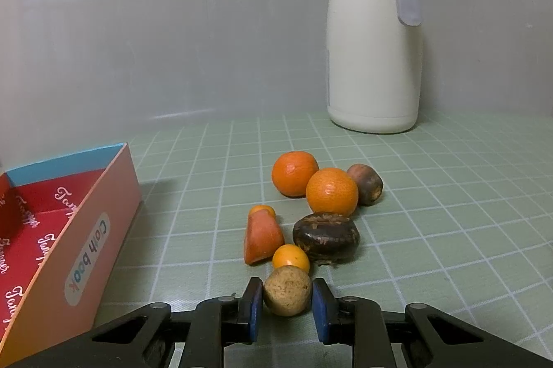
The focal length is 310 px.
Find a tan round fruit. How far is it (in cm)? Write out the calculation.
Pixel: (286, 288)
Endpoints: (287, 265), (287, 316)
Size in the image = 316 - 265 = 51 px
Physical size ≈ 2.4 cm
Distance from the camera = focal length · physical size / size in the image = 310 · 2.4 / 51 = 14.6 cm
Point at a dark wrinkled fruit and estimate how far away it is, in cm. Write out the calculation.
Pixel: (328, 238)
Endpoints: (295, 244), (357, 230)
Size in the image = √((357 - 295)² + (244 - 230)²) = 64 px
Physical size ≈ 3.7 cm
Distance from the camera = focal length · physical size / size in the image = 310 · 3.7 / 64 = 17.9 cm
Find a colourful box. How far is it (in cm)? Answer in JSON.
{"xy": [43, 234], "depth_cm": 22.1}
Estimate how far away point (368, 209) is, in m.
0.236
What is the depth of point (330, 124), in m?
0.406
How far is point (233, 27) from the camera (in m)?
0.393
